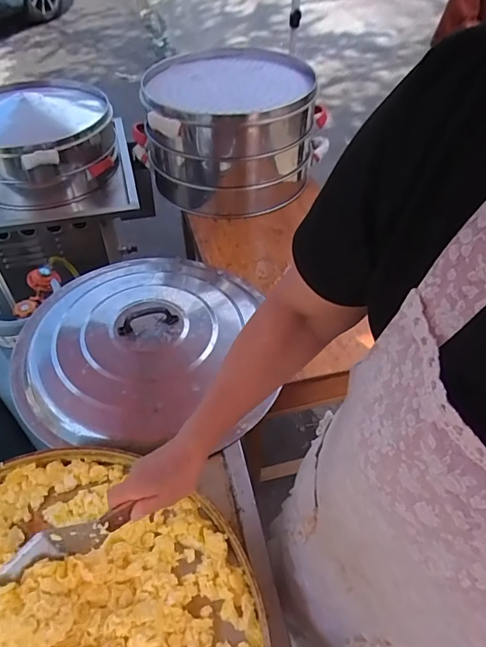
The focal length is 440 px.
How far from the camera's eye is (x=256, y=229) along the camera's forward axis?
121.1cm

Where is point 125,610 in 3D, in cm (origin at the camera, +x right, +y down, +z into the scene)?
(-14.3, 34.9, 51.3)

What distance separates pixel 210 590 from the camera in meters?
0.570

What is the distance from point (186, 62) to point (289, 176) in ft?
1.429

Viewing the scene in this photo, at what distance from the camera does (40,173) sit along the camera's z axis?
1.207 meters

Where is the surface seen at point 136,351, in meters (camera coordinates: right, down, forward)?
(-0.213, 0.056, 0.864)

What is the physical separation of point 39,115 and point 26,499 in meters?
1.065

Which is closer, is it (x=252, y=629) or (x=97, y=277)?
(x=252, y=629)

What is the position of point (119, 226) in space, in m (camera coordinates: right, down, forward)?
(-0.486, -0.377, 1.719)

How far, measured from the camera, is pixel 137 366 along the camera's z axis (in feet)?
2.802

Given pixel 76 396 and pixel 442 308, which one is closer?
pixel 442 308

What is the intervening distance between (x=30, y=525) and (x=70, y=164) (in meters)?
0.997

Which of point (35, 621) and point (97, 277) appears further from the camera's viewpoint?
point (97, 277)

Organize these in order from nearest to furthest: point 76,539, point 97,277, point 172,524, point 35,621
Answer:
point 35,621
point 76,539
point 172,524
point 97,277

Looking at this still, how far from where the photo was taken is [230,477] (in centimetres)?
73.7

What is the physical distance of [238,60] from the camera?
1.271m

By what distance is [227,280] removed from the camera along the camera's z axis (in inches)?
42.01

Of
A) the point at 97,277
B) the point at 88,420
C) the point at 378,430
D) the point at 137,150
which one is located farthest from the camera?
the point at 137,150

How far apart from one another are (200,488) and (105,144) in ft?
3.707

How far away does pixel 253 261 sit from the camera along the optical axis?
1.132 meters

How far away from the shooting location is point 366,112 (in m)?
2.415

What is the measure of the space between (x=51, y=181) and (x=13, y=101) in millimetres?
231

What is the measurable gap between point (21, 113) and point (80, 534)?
1.176 meters
